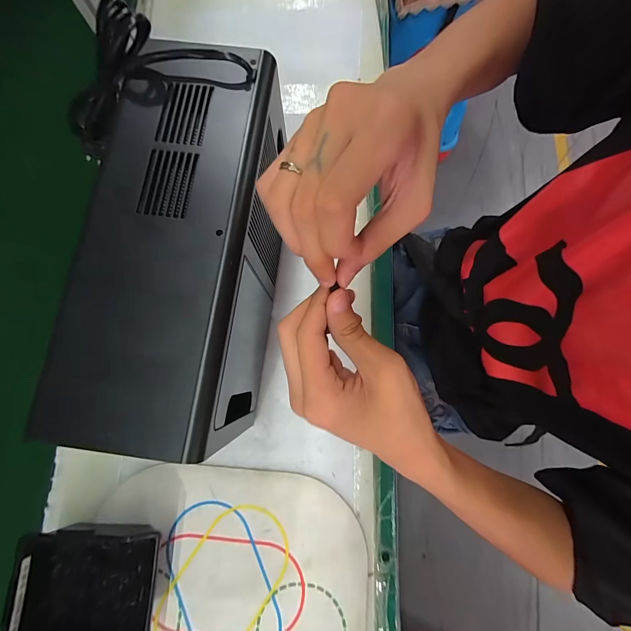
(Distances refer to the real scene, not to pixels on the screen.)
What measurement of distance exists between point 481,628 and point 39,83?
2063 mm

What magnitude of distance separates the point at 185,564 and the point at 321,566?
0.160m

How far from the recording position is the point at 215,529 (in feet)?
1.236

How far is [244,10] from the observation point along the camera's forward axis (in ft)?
1.749

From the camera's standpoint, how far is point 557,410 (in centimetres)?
28.3

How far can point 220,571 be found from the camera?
1.200ft

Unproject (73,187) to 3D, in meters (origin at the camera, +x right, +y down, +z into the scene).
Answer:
(-0.792, -0.419, 1.025)

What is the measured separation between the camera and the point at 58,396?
0.694 feet

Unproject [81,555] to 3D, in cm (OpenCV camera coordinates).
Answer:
(-26.5, 27.3, 35.5)

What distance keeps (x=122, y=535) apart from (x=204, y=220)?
375 millimetres

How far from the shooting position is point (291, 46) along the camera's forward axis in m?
0.535

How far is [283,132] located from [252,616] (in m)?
0.549

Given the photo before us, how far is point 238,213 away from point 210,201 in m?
0.023

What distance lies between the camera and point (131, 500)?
377mm

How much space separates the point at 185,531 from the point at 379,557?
0.236m

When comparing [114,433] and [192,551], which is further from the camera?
[192,551]

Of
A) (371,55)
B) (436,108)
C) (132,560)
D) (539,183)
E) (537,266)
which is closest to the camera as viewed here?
(436,108)

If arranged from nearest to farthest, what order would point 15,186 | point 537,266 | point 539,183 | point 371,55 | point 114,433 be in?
point 114,433, point 537,266, point 371,55, point 15,186, point 539,183

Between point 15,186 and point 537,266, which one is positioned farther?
point 15,186

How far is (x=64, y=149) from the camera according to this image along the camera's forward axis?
3.112ft

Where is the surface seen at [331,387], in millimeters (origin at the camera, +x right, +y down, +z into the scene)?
(9, 40, 176)

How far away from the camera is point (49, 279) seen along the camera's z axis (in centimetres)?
109.6
